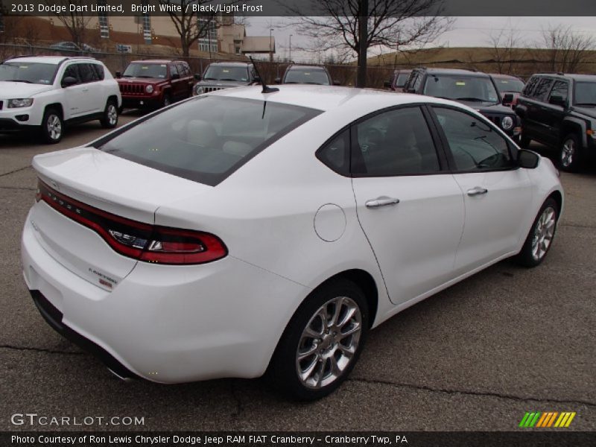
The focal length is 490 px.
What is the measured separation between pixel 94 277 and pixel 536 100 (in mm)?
11250

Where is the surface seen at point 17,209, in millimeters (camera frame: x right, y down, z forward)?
(-3230, -159, 5664)

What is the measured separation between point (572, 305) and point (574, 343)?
649 mm

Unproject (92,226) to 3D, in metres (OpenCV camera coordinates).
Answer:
(-0.92, 0.02, 2.21)

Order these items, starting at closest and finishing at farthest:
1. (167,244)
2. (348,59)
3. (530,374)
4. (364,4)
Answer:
1. (167,244)
2. (530,374)
3. (364,4)
4. (348,59)

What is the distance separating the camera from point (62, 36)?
4753cm

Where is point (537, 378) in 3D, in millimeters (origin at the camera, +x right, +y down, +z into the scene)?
(1425, 924, 2926)

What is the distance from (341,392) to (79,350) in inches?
61.8

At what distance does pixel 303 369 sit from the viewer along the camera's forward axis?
100 inches

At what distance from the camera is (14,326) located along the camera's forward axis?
10.4 ft

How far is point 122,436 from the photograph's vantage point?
7.62 ft

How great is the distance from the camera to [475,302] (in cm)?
388

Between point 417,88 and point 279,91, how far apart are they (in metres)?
7.81

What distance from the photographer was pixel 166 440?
7.59 feet

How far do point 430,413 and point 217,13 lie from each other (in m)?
30.2

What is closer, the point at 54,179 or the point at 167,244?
the point at 167,244

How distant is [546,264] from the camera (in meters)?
4.73

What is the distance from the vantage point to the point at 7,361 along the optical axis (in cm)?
281

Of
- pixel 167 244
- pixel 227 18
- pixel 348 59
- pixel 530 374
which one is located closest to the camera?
pixel 167 244

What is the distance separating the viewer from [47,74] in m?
10.2

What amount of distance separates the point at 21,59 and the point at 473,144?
1049cm

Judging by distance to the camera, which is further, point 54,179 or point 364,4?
point 364,4
